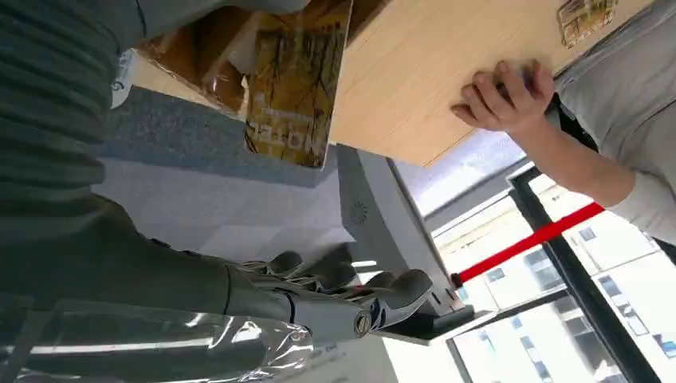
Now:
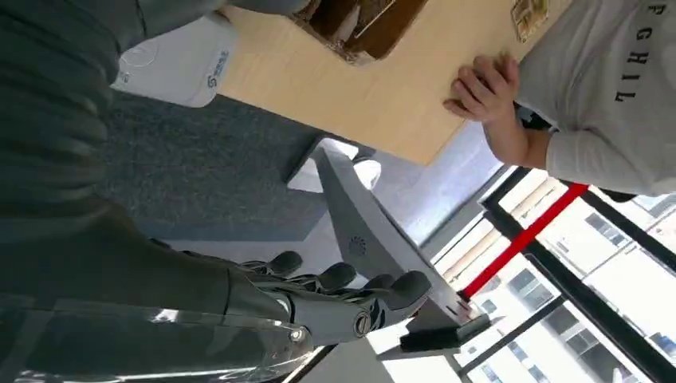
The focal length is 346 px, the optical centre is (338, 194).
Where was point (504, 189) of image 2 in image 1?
[537, 170]
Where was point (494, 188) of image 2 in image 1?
[528, 167]
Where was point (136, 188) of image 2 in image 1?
[145, 116]
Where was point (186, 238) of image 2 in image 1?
[195, 170]
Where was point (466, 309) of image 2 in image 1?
[452, 298]
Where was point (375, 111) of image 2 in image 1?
[359, 112]
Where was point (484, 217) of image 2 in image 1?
[508, 195]
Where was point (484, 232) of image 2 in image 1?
[502, 210]
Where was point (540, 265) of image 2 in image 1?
[553, 254]
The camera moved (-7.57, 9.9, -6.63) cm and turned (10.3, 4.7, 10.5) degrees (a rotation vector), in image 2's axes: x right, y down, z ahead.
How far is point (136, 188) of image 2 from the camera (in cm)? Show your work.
In image 1: (145, 116)
Lens distortion: small
Corrected for the turn = (145, 116) rotated by (-10.3, -4.7, -10.5) degrees = (103, 217)
Parallax in x = 103 − 136 = -33 px
Pixels from centre = 103 − 338 = -235 px
Depth = (focal length × move right − pixels from centre × move ahead) ÷ parallax = (346 × (-7.57) − (-235) × (-6.63)) ÷ (-33) = (-2619.22 − 1558.05) ÷ (-33) = -4177.27 ÷ (-33) = 126.6 cm
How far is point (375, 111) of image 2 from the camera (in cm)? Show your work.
In image 1: (359, 112)
Lens distortion: small
Corrected for the turn = (359, 112) rotated by (-10.3, -4.7, -10.5) degrees = (321, 176)
Parallax in y = 176 − 111 = 65 px
Pixels from centre = 176 − 194 = -18 px
Depth = (focal length × move down − pixels from centre × move ahead) ÷ parallax = (346 × 9.9 − (-18) × (-6.63)) ÷ 65 = (3425.4 − 119.34) ÷ 65 = 3306.06 ÷ 65 = 50.9 cm
